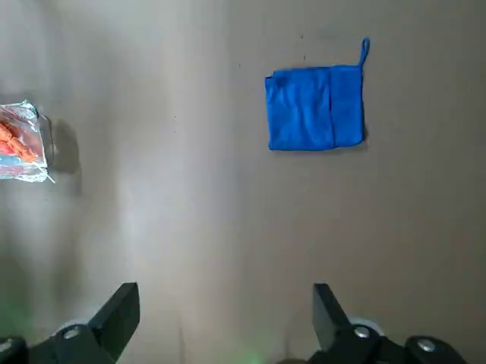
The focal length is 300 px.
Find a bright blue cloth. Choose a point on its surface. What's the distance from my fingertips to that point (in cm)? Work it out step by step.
Where the fingertips would meet: at (227, 286), depth ≈ 15.6 cm
Bright blue cloth: at (314, 104), depth ≈ 53.0 cm
Forward = object depth - fingertip depth = 53.0 - 15.6 = 37.4 cm
Right of the fingertips ≈ 13.6 cm
Down from the fingertips ≈ -19.8 cm
Straight-line distance = √(forward² + right² + down²) = √(37.4² + 13.6² + (-19.8)²) = 44.4 cm
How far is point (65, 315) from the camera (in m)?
0.680
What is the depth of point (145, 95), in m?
0.568
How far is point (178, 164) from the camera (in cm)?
58.7
